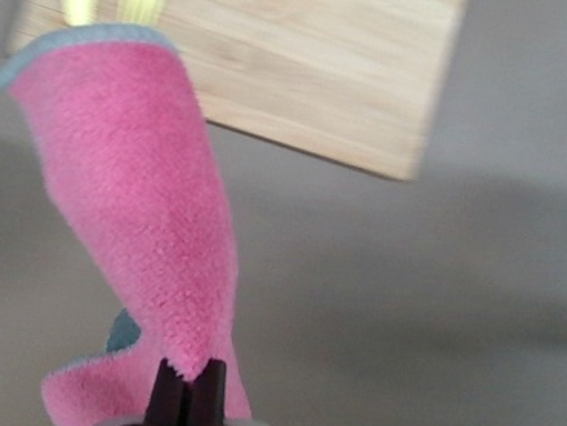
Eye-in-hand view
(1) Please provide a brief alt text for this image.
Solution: Gripper holding a pink cloth near a wooden board
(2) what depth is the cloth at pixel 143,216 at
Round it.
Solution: about 0.15 m
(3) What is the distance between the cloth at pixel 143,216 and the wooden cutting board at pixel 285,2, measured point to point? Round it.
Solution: about 0.35 m
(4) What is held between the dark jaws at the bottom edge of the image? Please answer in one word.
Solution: Cloth
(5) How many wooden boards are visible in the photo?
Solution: One board
